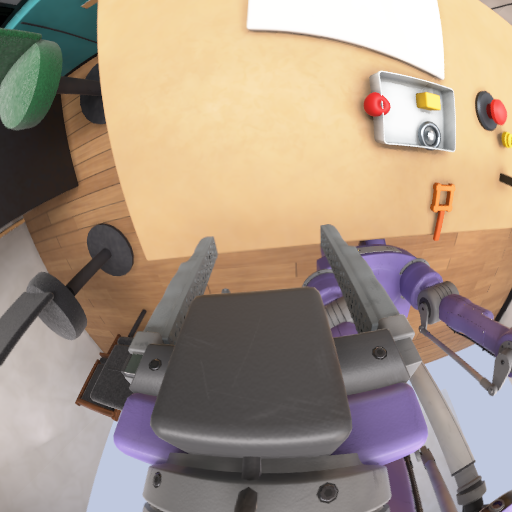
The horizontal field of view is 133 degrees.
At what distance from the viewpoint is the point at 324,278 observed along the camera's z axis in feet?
2.109

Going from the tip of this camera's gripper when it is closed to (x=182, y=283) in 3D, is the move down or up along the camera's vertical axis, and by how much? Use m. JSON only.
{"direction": "down", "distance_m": 0.027}

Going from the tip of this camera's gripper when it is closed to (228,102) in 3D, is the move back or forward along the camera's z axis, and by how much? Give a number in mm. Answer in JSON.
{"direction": "forward", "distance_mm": 208}

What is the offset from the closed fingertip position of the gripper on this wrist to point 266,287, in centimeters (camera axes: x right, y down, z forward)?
(7.2, 25.5, 152.4)

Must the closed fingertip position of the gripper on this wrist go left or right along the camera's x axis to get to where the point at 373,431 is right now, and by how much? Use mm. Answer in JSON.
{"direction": "right", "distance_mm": 17}

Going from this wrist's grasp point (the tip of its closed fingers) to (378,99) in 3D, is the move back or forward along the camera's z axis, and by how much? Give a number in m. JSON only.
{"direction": "forward", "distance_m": 0.138}

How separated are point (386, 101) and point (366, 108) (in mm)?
47

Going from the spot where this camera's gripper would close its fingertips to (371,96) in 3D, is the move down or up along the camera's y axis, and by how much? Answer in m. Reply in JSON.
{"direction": "up", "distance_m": 0.301}

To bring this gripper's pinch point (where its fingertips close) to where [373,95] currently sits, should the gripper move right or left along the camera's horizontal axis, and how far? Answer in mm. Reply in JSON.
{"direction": "right", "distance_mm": 221}

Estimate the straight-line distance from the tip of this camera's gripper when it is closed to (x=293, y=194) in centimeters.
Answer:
34.0

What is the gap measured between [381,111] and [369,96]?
3.9 centimetres

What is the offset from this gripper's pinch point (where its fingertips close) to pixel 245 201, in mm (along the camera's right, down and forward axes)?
(-33, -111, 321)

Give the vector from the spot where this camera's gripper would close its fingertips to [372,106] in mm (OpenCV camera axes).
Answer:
(218, -279, 151)

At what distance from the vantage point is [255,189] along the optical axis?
0.473 m

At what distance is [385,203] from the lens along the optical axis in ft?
1.537

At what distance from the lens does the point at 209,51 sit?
1.024 ft

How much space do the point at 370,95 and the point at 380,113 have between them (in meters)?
0.042

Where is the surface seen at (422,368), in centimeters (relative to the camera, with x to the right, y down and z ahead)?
(38.8, 26.2, 36.4)

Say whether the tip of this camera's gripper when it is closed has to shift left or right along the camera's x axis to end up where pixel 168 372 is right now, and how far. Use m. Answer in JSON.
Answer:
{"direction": "left", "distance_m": 0.024}

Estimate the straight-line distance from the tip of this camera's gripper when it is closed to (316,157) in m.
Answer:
0.349
